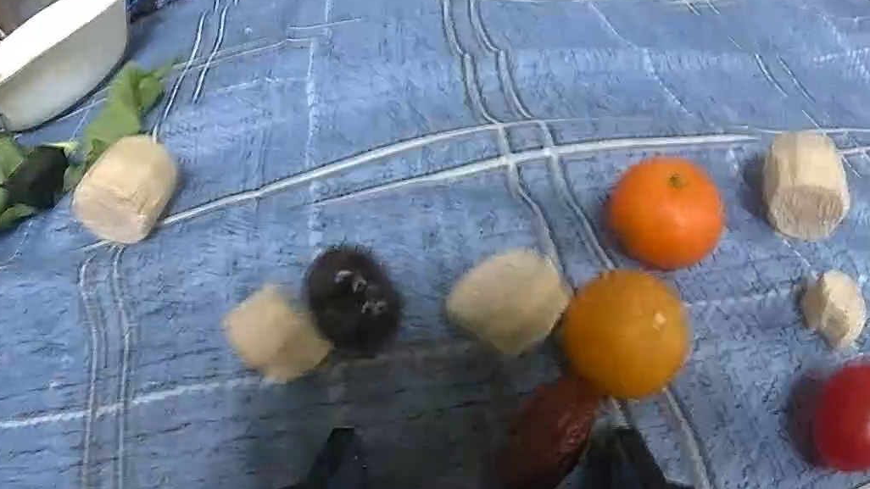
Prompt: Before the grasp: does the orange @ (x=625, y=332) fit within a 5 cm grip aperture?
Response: yes

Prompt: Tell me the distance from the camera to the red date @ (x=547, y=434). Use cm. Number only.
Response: 11.3

